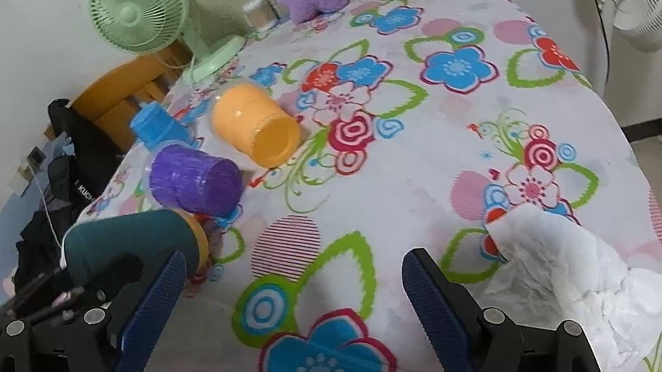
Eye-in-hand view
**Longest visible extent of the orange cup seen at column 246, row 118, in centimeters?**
9.2 cm

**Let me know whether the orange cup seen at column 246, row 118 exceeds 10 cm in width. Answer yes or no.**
No

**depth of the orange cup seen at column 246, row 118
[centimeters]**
27.5 cm

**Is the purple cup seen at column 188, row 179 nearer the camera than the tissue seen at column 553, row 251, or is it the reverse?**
The tissue

